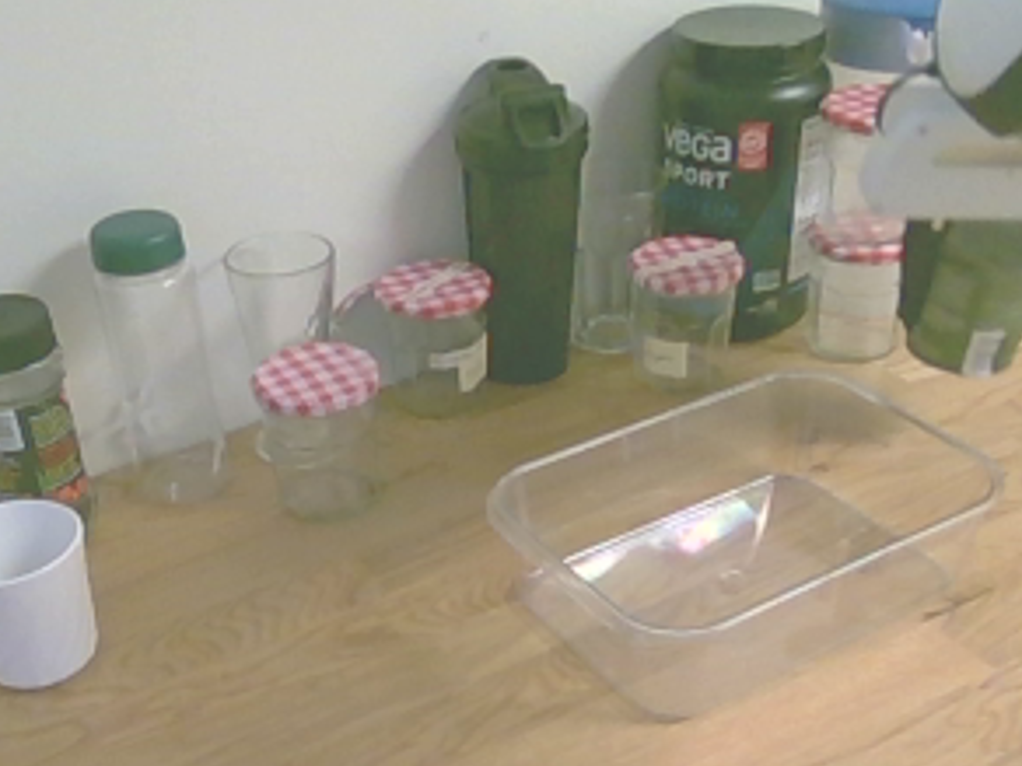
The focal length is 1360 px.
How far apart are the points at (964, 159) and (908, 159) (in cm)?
3.2
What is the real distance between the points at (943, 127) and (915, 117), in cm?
1.8
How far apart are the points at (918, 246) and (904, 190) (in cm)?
5.3
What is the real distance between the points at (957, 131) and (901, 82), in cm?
4.3
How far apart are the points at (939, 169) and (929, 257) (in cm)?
7.1
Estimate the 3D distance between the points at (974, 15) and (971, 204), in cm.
21.5
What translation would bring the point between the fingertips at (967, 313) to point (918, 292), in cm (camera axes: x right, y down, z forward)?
-4.3, -0.8, -2.9
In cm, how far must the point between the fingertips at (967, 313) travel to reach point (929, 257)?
7.2
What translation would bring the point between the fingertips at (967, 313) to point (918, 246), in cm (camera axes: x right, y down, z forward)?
-5.3, -3.0, -5.8
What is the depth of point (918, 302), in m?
0.87
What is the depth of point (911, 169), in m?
0.78
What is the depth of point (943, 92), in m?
0.76
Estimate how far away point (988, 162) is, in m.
0.78
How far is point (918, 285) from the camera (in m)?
0.86
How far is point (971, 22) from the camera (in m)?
0.61
